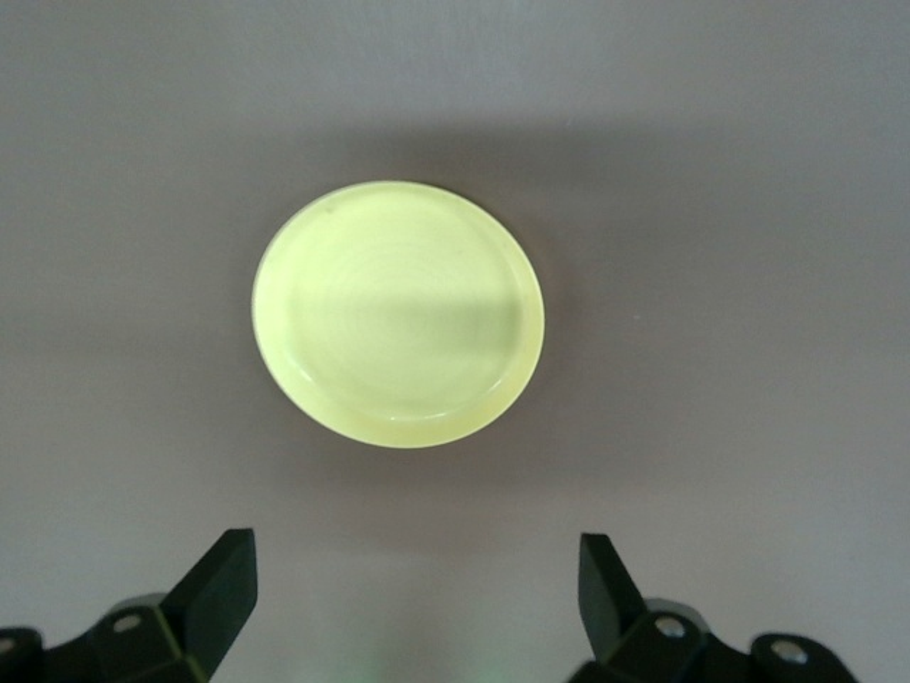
[request] pointing at the yellow plate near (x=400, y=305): required horizontal and vertical move
No need to be exact.
[reply] Left 3 centimetres; up 6 centimetres.
[request] depth of the yellow plate
No need to be exact.
[reply] 36 centimetres.
